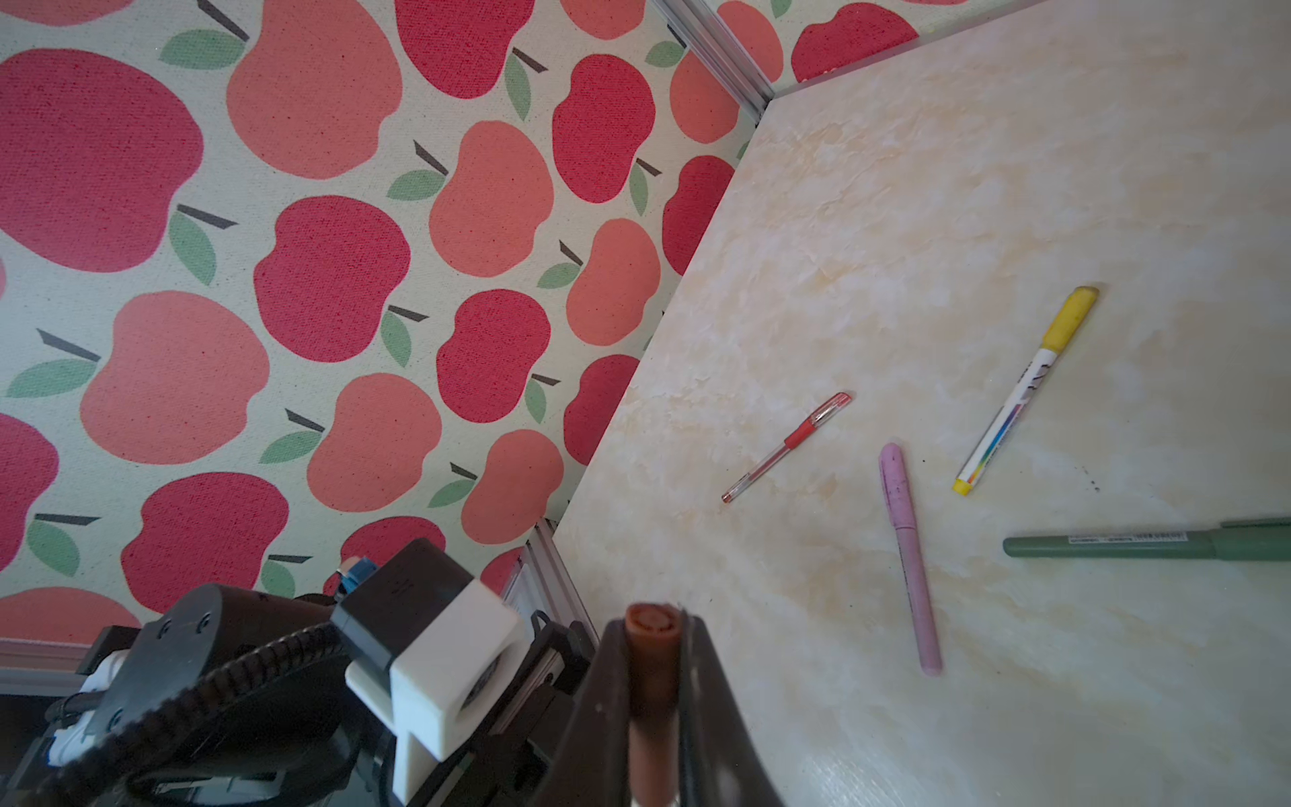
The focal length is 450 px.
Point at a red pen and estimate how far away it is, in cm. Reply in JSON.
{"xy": [840, 399], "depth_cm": 38.8}
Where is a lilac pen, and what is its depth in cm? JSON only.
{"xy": [889, 460], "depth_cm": 33.0}
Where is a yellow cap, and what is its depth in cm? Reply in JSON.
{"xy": [1082, 298], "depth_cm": 27.8}
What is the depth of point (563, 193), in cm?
63.7
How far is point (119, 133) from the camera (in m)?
0.429
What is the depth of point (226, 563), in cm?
55.9
